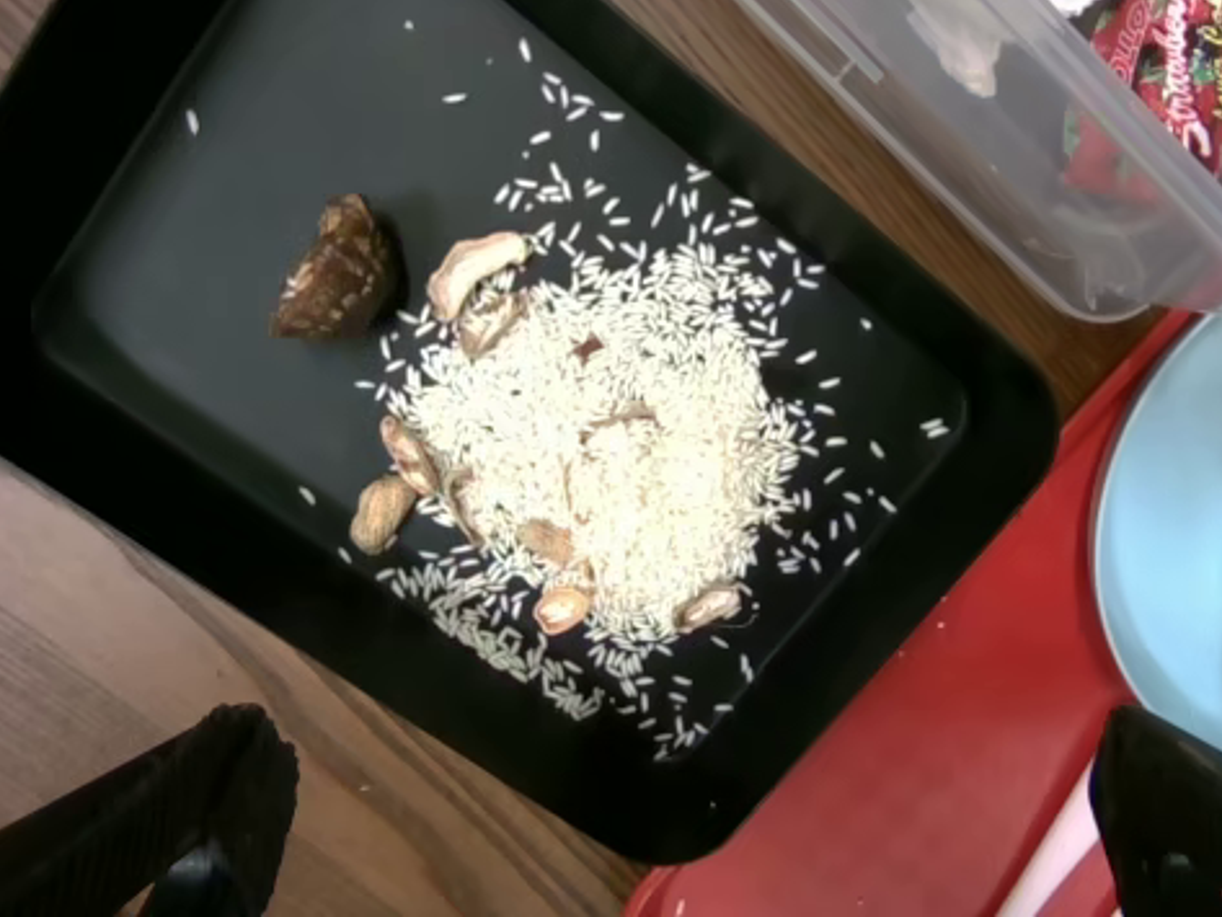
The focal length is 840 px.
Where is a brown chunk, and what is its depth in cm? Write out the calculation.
Location: (344, 275)
Edges: (311, 338), (375, 219)
Span in pixels = sqrt((375 - 311)**2 + (338 - 219)**2) = 135 px
Actual span ~ 3.7 cm
Distance from the camera = focal length * actual span / span in pixels = 840 * 3.7 / 135 = 23.0 cm
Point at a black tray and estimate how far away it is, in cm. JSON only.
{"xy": [114, 223], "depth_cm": 24.2}
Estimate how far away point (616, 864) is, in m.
0.299
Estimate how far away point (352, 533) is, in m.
0.261
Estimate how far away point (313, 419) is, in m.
0.256
